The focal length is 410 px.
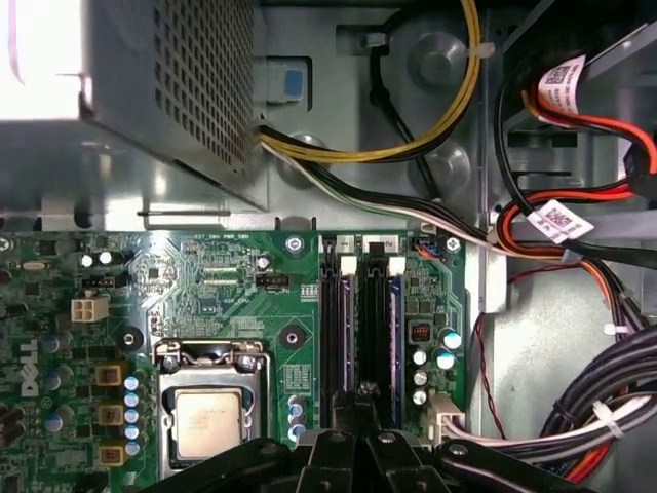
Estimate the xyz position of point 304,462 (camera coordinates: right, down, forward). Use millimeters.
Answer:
(-6, 54, 103)

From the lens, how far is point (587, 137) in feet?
0.630

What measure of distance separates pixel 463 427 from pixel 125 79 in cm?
17.4

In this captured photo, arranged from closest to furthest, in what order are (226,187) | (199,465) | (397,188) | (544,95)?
(199,465), (226,187), (544,95), (397,188)

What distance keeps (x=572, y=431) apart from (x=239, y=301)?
0.459 feet

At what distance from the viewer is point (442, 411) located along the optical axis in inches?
6.68

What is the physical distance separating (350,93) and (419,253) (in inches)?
3.29

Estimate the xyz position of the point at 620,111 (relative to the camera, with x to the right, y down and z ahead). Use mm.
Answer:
(117, -56, 161)

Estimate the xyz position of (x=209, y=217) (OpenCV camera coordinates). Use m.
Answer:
(-0.056, -0.016, 0.190)

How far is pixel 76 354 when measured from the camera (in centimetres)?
18.6

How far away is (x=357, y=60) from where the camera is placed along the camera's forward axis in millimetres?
196

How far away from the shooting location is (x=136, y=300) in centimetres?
18.6

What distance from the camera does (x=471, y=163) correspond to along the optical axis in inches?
7.73

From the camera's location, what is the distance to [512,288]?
0.673 ft

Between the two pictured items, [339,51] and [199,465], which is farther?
[339,51]

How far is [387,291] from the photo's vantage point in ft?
0.574

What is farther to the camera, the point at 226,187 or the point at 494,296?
the point at 494,296

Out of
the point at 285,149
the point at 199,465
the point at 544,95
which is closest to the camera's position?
the point at 199,465

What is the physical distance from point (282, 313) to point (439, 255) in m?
0.077

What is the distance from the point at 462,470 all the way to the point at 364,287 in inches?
3.46

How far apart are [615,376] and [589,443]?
0.024 m

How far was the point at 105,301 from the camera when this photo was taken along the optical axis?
0.598ft

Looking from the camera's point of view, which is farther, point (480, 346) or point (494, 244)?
point (480, 346)
